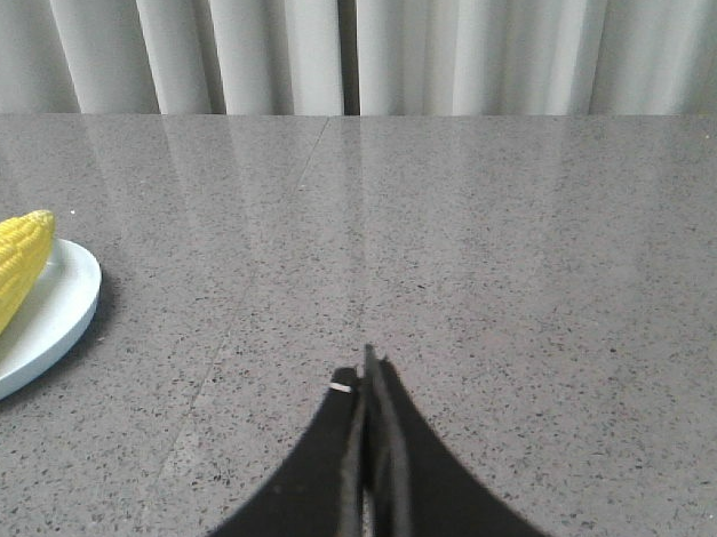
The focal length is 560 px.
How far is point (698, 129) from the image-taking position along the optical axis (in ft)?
2.010

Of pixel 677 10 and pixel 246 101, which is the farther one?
pixel 246 101

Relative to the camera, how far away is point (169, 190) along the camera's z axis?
0.538 m

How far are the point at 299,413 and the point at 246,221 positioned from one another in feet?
0.734

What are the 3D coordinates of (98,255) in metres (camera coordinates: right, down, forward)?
(-0.204, -0.010, 0.446)

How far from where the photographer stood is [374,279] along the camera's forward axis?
404mm

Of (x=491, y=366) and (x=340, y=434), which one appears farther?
(x=491, y=366)

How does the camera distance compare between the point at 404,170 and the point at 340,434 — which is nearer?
the point at 340,434

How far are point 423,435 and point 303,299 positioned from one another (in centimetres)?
30.4

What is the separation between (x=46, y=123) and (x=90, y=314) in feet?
1.499

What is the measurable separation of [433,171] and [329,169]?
10.4cm

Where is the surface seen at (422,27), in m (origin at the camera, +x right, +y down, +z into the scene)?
(0.076, -0.285, 0.663)

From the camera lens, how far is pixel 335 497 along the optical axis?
0.070 m

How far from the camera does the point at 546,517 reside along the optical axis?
252 millimetres

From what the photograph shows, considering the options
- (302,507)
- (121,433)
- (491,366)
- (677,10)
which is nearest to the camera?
(302,507)

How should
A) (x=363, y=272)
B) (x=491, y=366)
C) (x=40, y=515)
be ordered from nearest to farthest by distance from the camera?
(x=40, y=515)
(x=491, y=366)
(x=363, y=272)

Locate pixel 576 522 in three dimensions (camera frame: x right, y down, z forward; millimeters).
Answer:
(95, 110, 250)

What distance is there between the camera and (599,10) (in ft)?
2.046

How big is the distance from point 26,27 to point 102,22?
108 mm

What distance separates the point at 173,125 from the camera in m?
0.687

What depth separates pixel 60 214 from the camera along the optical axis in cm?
50.6

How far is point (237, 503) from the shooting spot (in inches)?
10.33

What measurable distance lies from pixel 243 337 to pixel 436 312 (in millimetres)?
126
